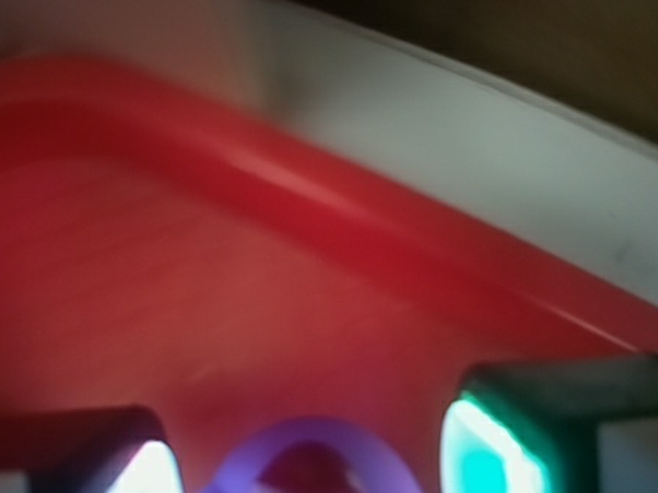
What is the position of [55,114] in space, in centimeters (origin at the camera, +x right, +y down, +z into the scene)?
(-6.0, -2.9, 10.3)

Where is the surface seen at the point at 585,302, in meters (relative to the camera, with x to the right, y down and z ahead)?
(0.049, 0.011, 0.092)

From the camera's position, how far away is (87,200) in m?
0.110

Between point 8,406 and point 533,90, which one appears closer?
point 8,406

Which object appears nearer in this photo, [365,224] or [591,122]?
[365,224]

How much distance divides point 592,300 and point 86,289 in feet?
0.348

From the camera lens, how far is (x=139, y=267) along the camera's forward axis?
107mm

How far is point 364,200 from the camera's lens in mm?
95

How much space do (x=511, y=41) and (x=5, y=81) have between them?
4.69 inches

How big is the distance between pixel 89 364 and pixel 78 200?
0.124ft

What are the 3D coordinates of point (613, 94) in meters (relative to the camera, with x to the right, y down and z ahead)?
(0.071, -0.038, 0.120)

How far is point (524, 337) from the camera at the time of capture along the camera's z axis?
0.334 ft

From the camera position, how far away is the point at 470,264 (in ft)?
0.306

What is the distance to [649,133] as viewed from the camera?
4.76 inches

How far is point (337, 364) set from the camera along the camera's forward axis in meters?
0.103

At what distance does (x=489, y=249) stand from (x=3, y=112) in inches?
4.18

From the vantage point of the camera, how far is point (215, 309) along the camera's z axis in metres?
0.105

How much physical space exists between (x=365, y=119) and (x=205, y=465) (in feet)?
0.283

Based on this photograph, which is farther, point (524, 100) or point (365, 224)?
point (524, 100)

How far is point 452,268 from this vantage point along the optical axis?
96 millimetres

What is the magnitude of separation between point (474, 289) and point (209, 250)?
5.7cm
